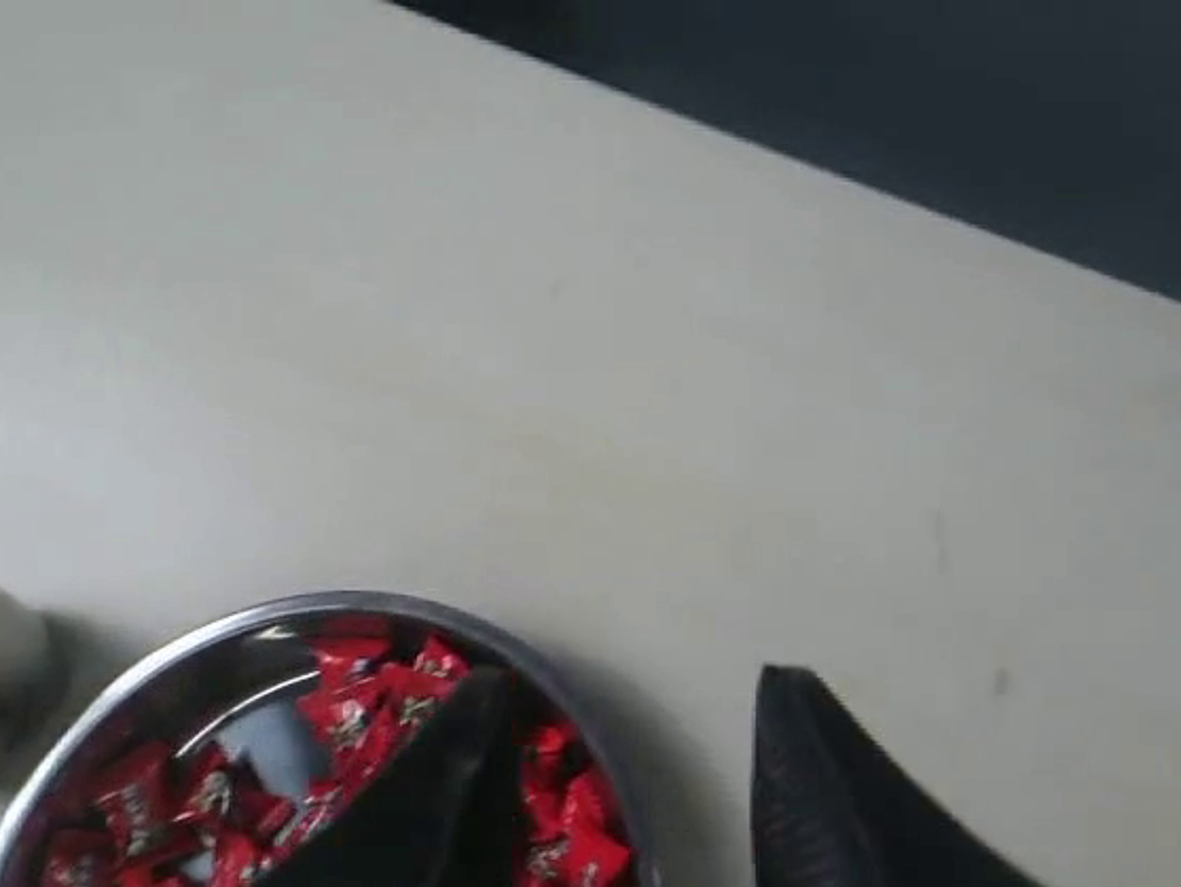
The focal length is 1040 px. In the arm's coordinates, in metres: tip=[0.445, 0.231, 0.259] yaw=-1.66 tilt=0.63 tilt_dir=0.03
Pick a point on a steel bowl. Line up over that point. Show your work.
Steel bowl: pixel (227, 682)
Where the gripper would land: (689, 748)
Gap right in the picture ≈ -0.171 m
Gap up in the picture ≈ 0.022 m
Picture right, in the arm's axes = (cos(yaw), sin(yaw)) = (cos(-1.66), sin(-1.66)) = (-0.089, -0.996)
Picture up, in the arm's axes = (-sin(yaw), cos(yaw)) = (0.996, -0.089)
Move = gap right × picture right + gap up × picture up = -0.171 × (-0.089, -0.996) + 0.022 × (0.996, -0.089) = (0.037, 0.168) m
Goal = tip + move = (0.445, 0.231) + (0.037, 0.168) = (0.482, 0.399) m
Distance to move = √(0.037² + 0.168²) = 0.172 m
Lined up already (within 0.02 m)? 0.172 ≥ 0.02, so no
